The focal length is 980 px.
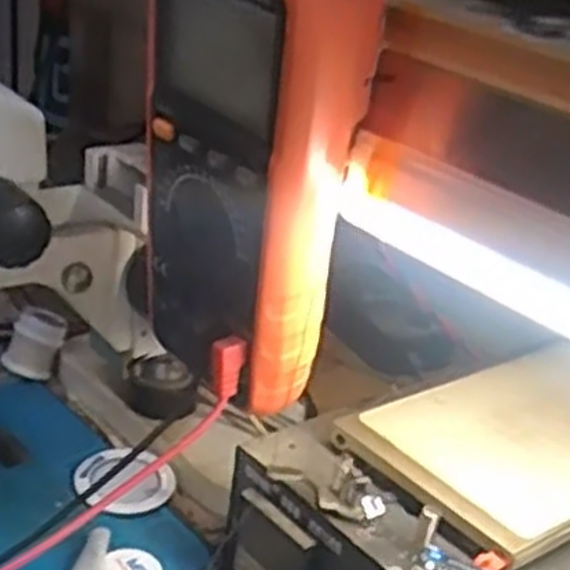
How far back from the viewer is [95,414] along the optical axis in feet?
2.119

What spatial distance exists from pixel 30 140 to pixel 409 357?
13.38 inches

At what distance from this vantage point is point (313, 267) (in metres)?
0.383

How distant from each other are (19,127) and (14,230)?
44mm

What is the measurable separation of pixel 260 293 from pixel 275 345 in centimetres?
2.6

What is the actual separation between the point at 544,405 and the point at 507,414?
24 mm

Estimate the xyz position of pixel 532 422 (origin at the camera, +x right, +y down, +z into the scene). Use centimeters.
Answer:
(12.3, 6.9, 49.0)

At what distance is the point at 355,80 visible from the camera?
0.350 m

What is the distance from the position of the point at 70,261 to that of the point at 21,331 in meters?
0.185

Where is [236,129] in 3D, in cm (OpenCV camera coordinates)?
(-1.7, -5.5, 36.1)

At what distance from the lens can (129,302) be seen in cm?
53.0

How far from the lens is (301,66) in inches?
13.14

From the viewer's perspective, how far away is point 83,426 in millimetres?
623

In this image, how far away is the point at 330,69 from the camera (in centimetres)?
34.0

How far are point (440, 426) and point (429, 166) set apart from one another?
0.158 metres

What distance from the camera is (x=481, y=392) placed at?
506 mm

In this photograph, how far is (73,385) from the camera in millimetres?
651

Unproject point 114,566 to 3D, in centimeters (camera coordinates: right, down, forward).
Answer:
(-8.6, 14.2, 48.4)
